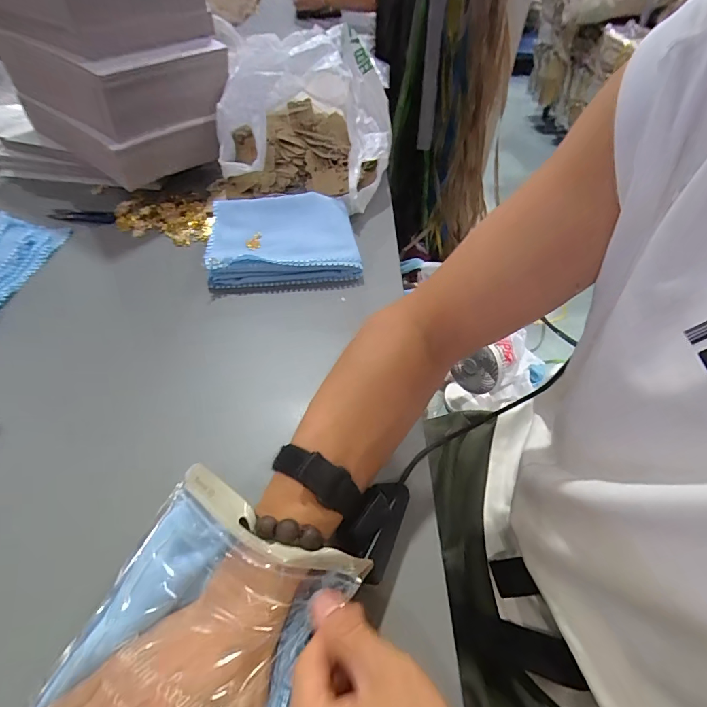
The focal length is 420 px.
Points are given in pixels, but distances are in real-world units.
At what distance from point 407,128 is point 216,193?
72.2cm

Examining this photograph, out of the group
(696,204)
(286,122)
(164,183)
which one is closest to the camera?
(696,204)

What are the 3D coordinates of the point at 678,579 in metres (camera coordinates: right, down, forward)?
(0.183, 0.127, 0.234)

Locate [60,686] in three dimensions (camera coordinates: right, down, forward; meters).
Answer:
(-0.176, 0.201, 0.251)

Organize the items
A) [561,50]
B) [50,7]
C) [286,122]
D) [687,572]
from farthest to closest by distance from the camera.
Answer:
[561,50]
[286,122]
[50,7]
[687,572]

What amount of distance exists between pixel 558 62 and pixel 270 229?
2.534 meters

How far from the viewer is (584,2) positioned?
1997mm

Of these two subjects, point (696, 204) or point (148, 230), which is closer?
point (696, 204)

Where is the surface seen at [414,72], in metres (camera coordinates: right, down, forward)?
(0.161, -0.749, 1.105)

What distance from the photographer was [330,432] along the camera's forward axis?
287 millimetres

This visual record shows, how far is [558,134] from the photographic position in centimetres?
239.1

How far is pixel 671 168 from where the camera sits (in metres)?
0.215

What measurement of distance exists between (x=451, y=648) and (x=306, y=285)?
1.311ft

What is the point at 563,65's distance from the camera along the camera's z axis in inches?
87.83

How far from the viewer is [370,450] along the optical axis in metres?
0.292

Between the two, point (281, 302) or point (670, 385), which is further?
point (281, 302)

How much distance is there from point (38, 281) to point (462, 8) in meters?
1.133

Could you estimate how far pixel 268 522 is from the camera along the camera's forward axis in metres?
0.262

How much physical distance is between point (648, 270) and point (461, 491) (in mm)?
353

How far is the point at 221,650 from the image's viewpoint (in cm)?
23.7

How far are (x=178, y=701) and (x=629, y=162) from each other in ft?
1.233

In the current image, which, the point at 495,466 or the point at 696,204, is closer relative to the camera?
the point at 696,204

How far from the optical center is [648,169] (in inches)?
8.64
